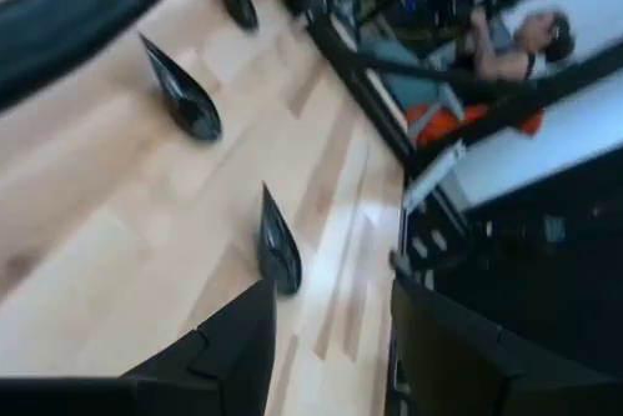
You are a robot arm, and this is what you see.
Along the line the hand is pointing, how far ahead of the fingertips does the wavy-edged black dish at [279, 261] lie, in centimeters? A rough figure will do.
22 cm.

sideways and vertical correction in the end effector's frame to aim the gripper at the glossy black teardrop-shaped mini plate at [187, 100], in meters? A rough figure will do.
0.10 m left, 0.04 m up.

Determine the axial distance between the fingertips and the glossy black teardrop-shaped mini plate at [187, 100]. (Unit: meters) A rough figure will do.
0.26 m.

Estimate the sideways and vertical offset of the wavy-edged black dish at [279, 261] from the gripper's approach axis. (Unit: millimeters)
29 mm left, 91 mm down.

